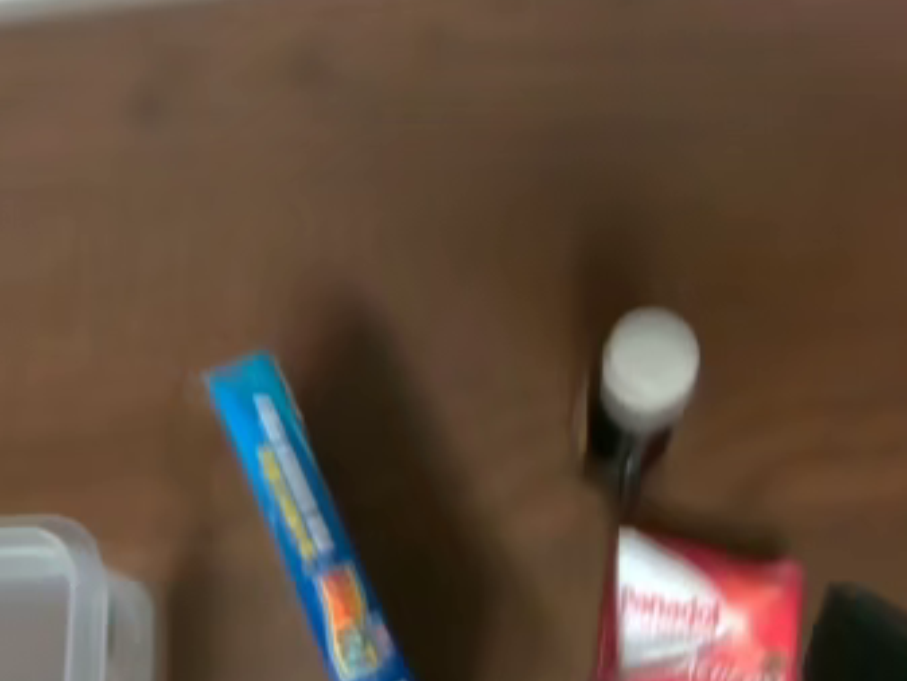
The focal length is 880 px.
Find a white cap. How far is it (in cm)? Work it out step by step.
Location: (655, 345)
Edges: (604, 370), (695, 370)
Size in the image = 695 - 604 = 91 px
True size ≈ 2.9 cm
Distance = focal length × true size / size in the image = 880 × 2.9 / 91 = 28.0 cm
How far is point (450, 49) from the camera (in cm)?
48.7
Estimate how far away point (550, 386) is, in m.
0.405
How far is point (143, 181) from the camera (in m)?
0.472
